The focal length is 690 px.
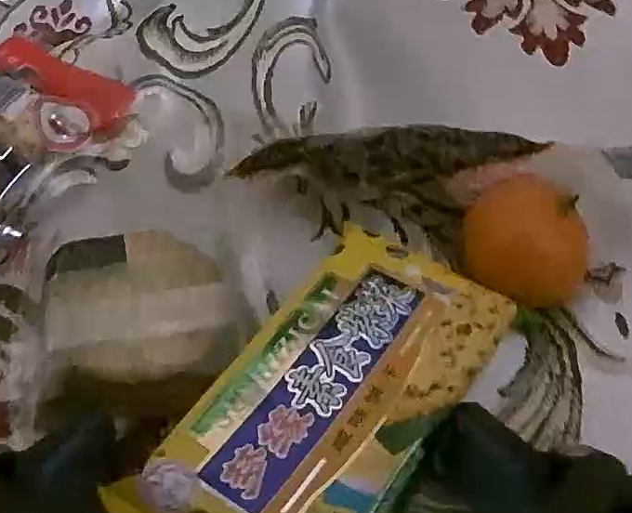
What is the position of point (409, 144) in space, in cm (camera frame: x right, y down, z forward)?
(2.7, -3.2, 19.9)

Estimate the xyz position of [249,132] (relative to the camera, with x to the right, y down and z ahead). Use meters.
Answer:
(-0.021, -0.039, 0.219)

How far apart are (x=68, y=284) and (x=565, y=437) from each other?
5.14 inches

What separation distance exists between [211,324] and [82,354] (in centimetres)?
3.3

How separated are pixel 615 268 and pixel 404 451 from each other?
3.53 inches

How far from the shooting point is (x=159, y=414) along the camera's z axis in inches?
6.35

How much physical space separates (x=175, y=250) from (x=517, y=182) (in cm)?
9.5

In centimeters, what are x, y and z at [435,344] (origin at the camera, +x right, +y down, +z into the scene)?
(2.8, 2.1, 16.3)

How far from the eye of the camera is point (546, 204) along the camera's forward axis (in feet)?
0.59

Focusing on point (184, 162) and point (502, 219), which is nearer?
point (502, 219)

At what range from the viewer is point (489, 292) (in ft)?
0.58

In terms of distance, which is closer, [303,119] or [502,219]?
[502,219]

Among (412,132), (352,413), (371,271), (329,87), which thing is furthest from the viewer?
(329,87)

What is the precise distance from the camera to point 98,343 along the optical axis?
16.6 centimetres

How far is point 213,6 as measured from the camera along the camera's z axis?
0.23 meters

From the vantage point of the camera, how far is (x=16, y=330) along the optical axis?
0.19 m

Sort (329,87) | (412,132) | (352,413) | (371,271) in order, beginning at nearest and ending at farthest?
1. (352,413)
2. (371,271)
3. (412,132)
4. (329,87)

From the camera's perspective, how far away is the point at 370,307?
0.17 m

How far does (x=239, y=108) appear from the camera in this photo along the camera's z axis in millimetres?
220

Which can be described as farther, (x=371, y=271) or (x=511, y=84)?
(x=511, y=84)

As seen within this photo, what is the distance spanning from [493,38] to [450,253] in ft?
0.26

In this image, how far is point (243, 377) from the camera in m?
0.15

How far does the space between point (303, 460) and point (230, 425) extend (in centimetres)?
1.7
